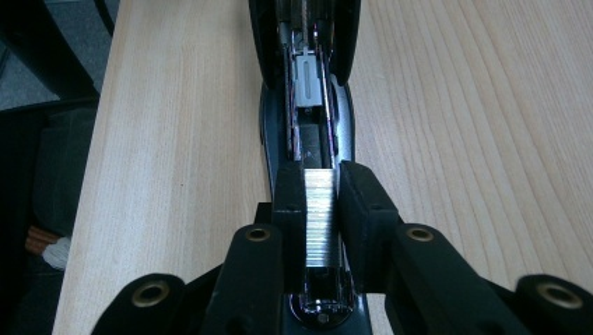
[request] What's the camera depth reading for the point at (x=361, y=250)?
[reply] 76 millimeters.
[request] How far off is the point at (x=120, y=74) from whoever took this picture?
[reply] 201 millimeters.
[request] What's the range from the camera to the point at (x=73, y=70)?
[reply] 376 millimeters.
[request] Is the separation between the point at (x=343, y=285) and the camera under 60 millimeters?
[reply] No.
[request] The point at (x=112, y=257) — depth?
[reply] 157 millimeters.
